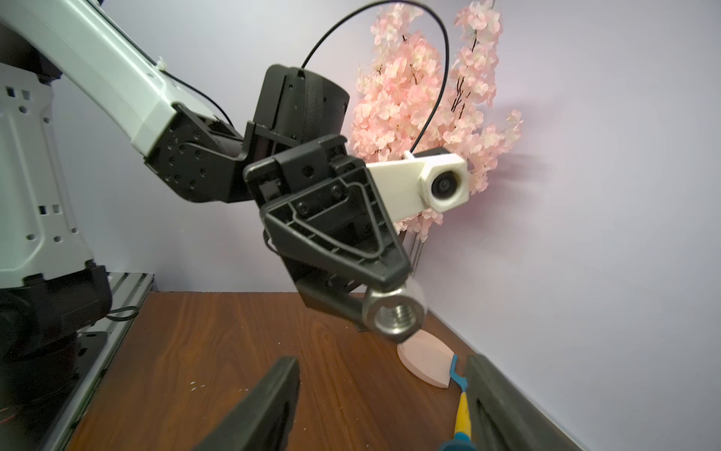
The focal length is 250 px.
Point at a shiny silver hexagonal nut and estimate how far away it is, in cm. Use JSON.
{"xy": [401, 324], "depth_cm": 11.2}
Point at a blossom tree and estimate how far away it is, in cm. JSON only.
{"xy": [399, 88], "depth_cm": 52.6}
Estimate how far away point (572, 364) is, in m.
0.512
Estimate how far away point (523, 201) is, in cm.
62.8
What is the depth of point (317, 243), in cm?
12.9
